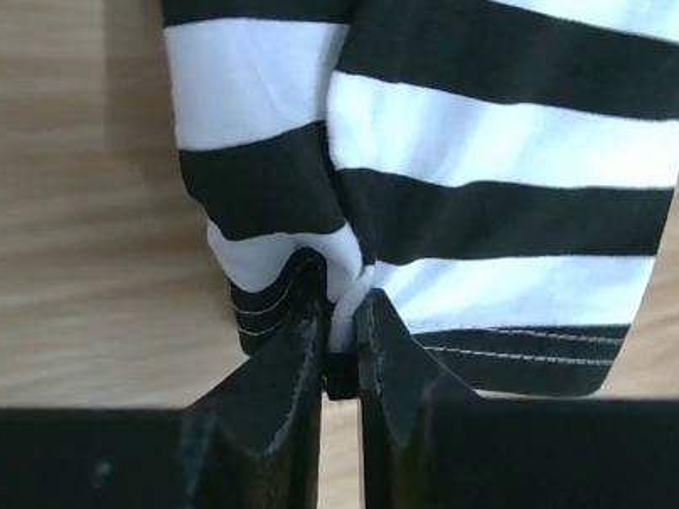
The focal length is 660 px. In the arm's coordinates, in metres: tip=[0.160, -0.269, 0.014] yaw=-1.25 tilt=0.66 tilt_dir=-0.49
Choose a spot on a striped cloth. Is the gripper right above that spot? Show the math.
Striped cloth: at (449, 22)
Going straight down, the gripper lands at: (330, 287)
Gap right in the picture ≈ 0.027 m
Gap up in the picture ≈ 0.058 m
Picture right, in the arm's axes = (cos(yaw), sin(yaw)) = (cos(-1.25), sin(-1.25)) = (0.315, -0.949)
Picture up, in the arm's axes = (-sin(yaw), cos(yaw)) = (0.949, 0.315)
Move = gap right × picture right + gap up × picture up = 0.027 × (0.315, -0.949) + 0.058 × (0.949, 0.315) = (0.064, -0.007) m
Target = tip + move = (0.160, -0.269) + (0.064, -0.007) = (0.224, -0.276) m
Distance to move = √(0.064² + (-0.007)²) = 0.064 m
Lined up (within 0.02 m)? 0.064 ≥ 0.02, so no
